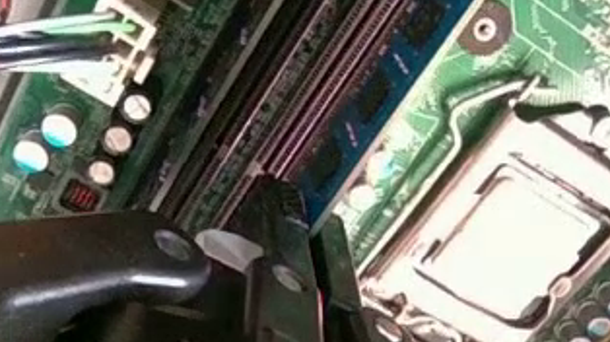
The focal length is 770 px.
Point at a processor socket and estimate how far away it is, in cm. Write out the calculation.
Location: (535, 210)
Opposite edges: (430, 319), (595, 146)
Size in the image = √((595 - 430)² + (319 - 146)²) = 239 px
Actual size ≈ 5.7 cm
Distance = focal length × actual size / size in the image = 770 × 5.7 / 239 = 18.4 cm
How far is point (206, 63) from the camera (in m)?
0.162
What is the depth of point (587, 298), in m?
0.194
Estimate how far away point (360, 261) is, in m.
0.194
